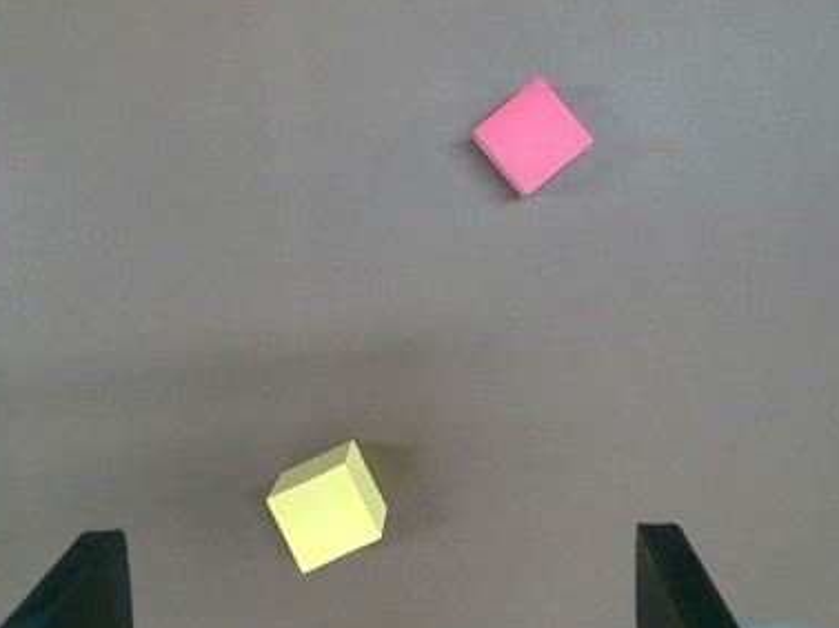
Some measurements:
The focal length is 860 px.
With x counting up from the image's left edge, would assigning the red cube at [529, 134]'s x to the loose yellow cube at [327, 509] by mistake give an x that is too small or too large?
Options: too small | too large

too large

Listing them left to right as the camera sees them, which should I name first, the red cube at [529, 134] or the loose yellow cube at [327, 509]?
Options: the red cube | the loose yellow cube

the loose yellow cube

